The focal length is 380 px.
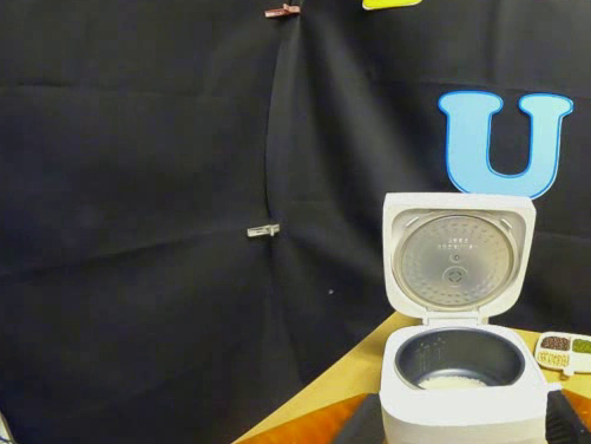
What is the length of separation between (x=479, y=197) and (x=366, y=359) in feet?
1.586

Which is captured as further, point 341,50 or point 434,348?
point 341,50

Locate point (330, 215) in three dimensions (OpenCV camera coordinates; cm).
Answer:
(10.2, -2.1, 108.7)

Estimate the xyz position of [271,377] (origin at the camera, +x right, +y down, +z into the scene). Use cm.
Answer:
(-12.0, 56.3, 116.6)

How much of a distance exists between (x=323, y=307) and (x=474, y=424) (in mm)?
843

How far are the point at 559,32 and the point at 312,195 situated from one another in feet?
2.724

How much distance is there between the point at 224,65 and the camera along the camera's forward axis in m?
0.954

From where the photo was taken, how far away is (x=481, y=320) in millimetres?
583

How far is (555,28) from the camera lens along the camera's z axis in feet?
2.065

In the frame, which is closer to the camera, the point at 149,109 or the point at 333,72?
the point at 149,109

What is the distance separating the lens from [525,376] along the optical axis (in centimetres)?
40.9

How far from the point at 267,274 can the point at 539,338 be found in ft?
2.595

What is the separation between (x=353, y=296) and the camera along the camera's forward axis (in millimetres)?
1114

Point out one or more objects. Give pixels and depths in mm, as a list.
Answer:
- white rice cooker [458, 415]: 342 mm

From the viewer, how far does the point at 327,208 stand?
3.566 ft

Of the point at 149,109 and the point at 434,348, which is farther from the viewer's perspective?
the point at 149,109

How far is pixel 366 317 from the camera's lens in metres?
1.110

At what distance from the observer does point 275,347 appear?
1.182m
